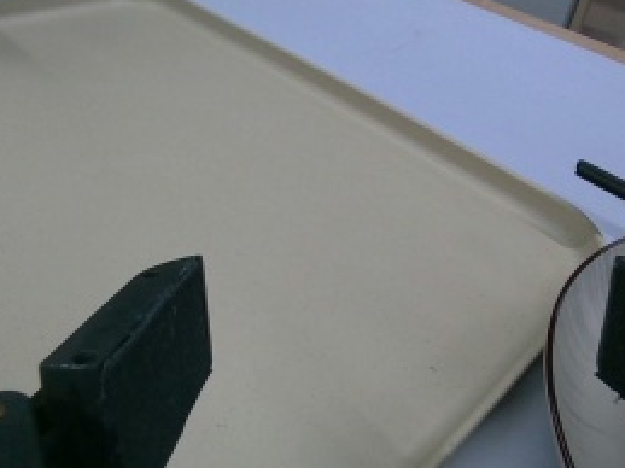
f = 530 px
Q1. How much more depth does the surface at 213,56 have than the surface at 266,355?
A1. 6.7 inches

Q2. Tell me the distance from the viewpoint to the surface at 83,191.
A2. 9.0 inches

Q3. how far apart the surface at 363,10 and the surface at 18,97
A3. 10.3 inches

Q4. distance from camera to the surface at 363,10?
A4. 16.8 inches

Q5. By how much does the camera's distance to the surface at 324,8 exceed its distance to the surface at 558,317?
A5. 10.8 inches

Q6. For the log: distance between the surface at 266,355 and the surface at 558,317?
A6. 3.6 inches

